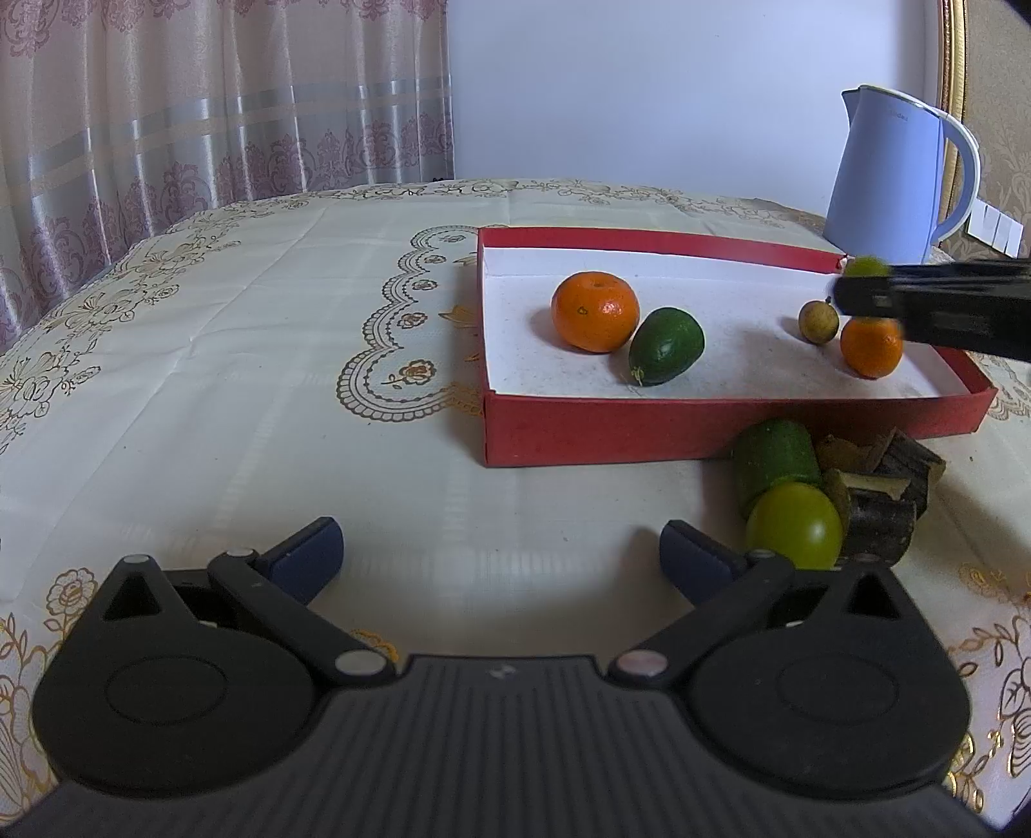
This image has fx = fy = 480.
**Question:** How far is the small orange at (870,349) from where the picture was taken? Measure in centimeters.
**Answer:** About 21.9 centimeters.

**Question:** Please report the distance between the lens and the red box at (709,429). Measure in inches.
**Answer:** About 6.5 inches.

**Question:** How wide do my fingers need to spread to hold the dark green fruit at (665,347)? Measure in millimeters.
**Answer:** About 30 millimeters.

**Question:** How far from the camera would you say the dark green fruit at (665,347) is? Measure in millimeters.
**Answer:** About 202 millimeters.

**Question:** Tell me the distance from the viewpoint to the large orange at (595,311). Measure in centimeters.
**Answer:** About 22.0 centimeters.

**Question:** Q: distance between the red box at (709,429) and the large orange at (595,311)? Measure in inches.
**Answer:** About 3.3 inches.

